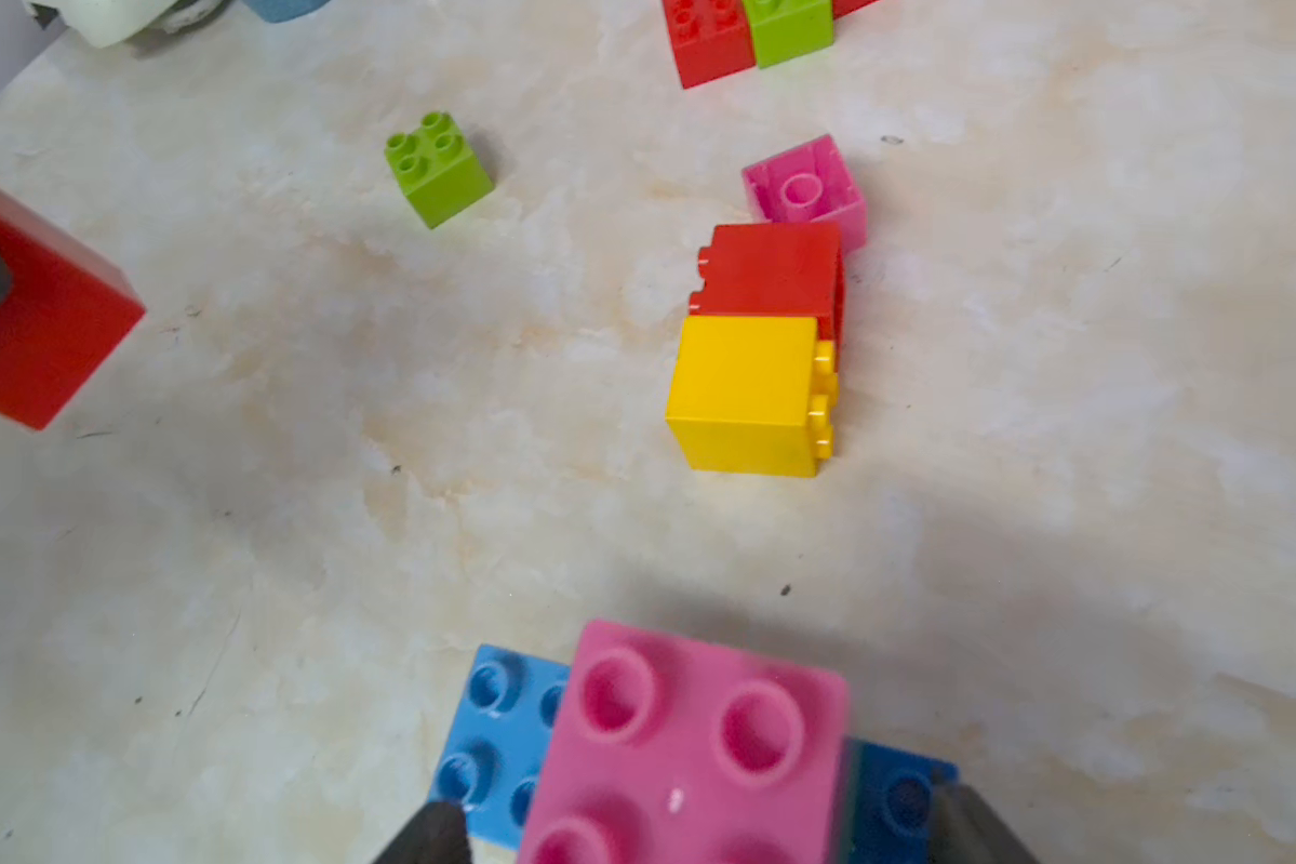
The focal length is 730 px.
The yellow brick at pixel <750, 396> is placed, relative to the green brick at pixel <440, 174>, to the right in this shot.
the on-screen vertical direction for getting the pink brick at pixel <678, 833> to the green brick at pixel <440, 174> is up
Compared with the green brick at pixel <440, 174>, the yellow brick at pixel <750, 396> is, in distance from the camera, closer.
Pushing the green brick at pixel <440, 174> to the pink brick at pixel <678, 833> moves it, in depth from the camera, closer
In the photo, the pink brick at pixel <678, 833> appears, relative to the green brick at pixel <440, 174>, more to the right.
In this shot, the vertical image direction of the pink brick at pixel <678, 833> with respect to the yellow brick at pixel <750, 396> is down.
